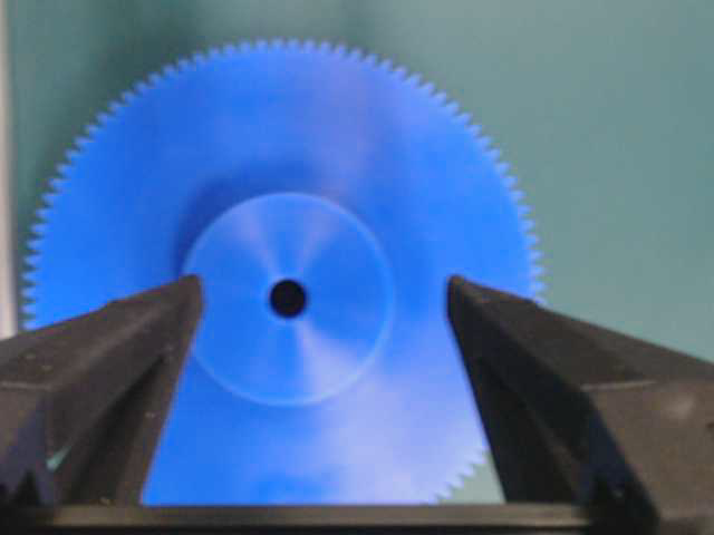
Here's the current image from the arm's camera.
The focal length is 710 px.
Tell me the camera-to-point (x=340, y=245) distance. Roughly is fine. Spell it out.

twenty centimetres

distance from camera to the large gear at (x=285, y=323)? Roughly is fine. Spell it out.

twenty centimetres

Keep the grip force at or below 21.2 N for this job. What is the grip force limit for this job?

21.2 N

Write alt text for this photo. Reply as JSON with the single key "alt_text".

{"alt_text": "A blue toothed disc with a raised round centre and a dark hole, seen from above between two dark gripper fingers."}

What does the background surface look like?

A plain, dull green surface

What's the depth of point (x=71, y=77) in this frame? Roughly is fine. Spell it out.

twenty-one centimetres

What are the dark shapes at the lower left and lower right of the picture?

They are the fingers of the gripper.

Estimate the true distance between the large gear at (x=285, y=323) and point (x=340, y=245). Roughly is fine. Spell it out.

three centimetres

